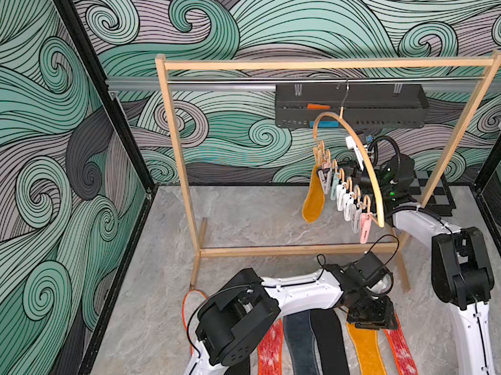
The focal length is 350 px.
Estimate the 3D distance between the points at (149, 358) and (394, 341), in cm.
60.0
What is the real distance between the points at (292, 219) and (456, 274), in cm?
60.6
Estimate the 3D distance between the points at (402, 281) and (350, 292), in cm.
36.7
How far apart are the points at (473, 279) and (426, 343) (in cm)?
32.5
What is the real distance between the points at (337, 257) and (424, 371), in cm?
36.8
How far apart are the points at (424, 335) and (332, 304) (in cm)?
37.6
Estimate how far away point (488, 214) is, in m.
1.22
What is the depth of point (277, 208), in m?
1.17
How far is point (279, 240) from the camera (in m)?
1.09
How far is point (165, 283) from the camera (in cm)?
99.7
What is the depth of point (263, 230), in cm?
111.0
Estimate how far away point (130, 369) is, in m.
0.84
